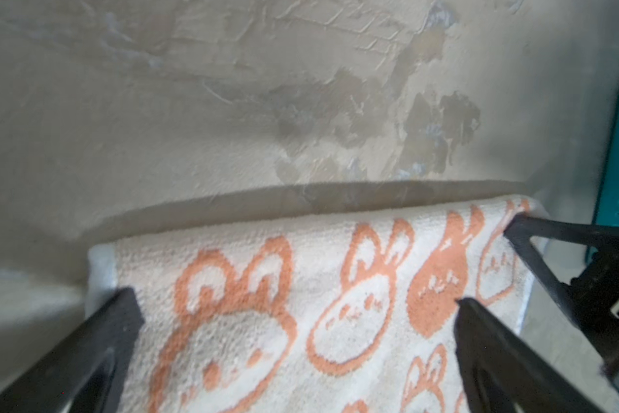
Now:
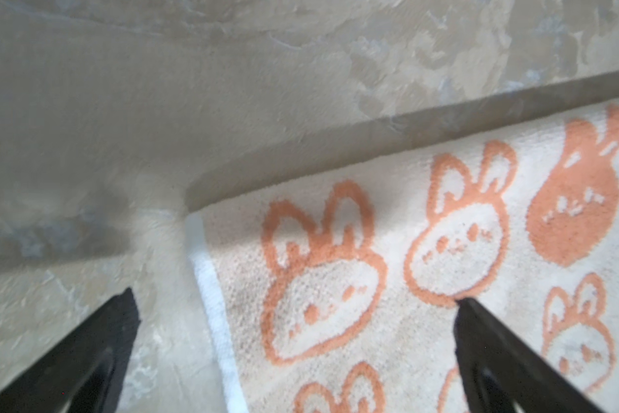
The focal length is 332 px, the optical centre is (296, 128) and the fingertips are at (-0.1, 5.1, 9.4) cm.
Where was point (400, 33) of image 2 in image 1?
[325, 110]
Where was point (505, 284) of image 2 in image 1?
[383, 353]
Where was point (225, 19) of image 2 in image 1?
[156, 52]
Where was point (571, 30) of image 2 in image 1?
[446, 136]
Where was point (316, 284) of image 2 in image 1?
[222, 336]
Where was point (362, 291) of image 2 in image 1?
[268, 358]
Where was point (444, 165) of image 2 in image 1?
[363, 234]
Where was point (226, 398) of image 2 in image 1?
out of view
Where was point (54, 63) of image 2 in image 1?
out of view
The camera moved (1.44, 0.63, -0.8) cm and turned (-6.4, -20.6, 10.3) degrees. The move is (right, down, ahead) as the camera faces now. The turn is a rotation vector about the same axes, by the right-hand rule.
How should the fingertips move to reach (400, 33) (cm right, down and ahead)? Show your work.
In image 1: (325, 110)
Lens distortion: small
Without the rotation = (325, 110) rotated by (6.4, 20.6, -10.3) degrees = (448, 51)
Shift in x = 448 - 400 = 48 px
Pixels from centre = 448 - 296 = 152 px
Depth = (focal length * move right - pixels from centre * move ahead) / shift = (332 * 1.44 - 152 * (-0.8)) / 48 = (478.08 - (-121.6)) / 48 = 599.68 / 48 = 12.5 cm
Right of the camera: about 3.9 cm
Down from the camera: about -3.3 cm
From the fingertips = (right, down, depth) - fingertips = (3.9, -3.3, 12.5) - (-0.1, 5.1, 9.4) = (4.0, -8.4, 3.1) cm
Would closing now pinch that exact spot? no
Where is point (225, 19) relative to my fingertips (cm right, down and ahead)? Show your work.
In image 1: (156, 52)
Lens distortion: small
Without the rotation = (156, 52) rotated by (6.4, 20.6, -10.3) degrees = (267, 35)
Shift in x = 267 - 225 = 42 px
Pixels from centre = 267 - 296 = -29 px
Depth = (focal length * move right - pixels from centre * move ahead) / shift = (332 * 1.44 - (-29) * (-0.8)) / 42 = (478.08 - 23.2) / 42 = 454.88 / 42 = 10.8 cm
Right of the camera: about -2.3 cm
Down from the camera: about -3.3 cm
From the fingertips = (right, down, depth) - fingertips = (-2.3, -3.3, 10.8) - (-0.1, 5.1, 9.4) = (-2.2, -8.4, 1.4) cm
Would closing now pinch that exact spot? no
